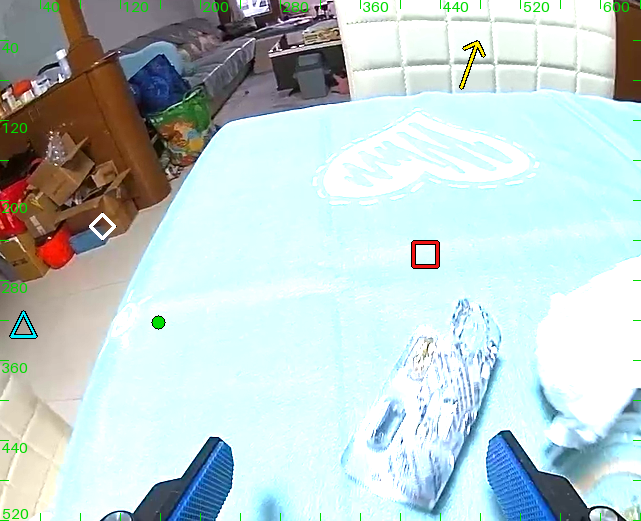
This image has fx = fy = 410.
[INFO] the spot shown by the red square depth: 8.3in
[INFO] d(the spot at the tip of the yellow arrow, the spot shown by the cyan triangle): 83.3in
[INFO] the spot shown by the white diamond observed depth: 75.4in
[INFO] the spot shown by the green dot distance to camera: 8.5in
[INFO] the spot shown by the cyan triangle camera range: 63.3in
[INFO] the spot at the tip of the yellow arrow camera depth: 18.1in
